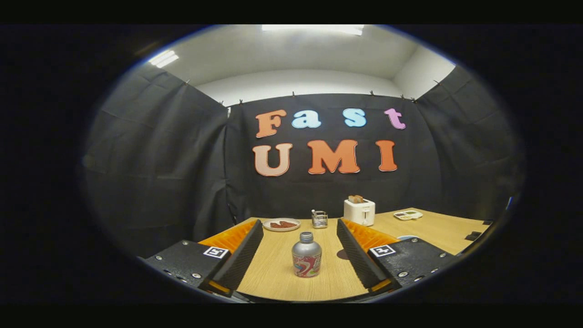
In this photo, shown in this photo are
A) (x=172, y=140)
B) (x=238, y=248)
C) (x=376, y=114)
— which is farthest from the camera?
(x=376, y=114)

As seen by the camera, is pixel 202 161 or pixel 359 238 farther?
pixel 202 161

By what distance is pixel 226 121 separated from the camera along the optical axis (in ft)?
3.620

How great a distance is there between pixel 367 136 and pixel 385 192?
0.446 metres

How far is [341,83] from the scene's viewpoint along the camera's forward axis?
130.3 cm

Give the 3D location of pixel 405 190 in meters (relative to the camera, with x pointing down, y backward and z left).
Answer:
(0.165, -0.827, -0.773)

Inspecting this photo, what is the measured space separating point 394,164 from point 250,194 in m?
1.036

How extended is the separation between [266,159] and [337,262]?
0.825m

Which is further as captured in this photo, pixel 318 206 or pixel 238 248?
pixel 318 206

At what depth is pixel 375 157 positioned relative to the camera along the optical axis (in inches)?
34.83

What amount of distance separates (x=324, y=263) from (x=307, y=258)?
0.150m

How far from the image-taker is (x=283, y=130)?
3.303 feet

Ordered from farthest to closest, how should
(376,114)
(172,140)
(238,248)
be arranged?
(376,114), (172,140), (238,248)

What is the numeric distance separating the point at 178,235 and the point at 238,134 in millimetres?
935

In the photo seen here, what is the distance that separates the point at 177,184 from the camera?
690 millimetres

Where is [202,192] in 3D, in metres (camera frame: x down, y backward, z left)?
(0.172, -0.876, 0.632)

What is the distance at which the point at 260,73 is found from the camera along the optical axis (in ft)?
4.630

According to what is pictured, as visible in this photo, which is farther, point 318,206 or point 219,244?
point 318,206

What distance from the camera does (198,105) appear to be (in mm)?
827

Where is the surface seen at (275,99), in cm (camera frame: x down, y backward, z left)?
(-64.2, -105.6, 15.3)

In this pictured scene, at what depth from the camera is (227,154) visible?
1042 millimetres

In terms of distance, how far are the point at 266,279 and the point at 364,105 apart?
125.3 centimetres

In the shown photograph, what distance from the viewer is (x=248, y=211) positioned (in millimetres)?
1002
